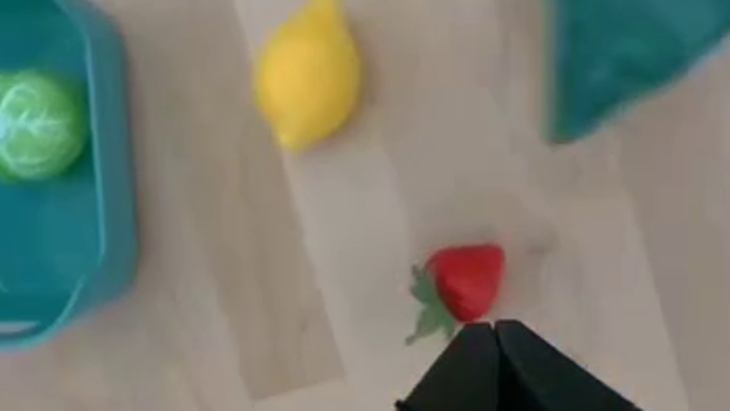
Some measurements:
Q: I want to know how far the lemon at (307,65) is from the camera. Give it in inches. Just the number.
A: 10.2
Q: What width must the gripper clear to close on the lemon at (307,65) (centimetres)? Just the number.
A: 4.5
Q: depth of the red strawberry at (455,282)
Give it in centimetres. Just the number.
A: 26.4
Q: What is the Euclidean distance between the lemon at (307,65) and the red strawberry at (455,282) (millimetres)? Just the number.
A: 101
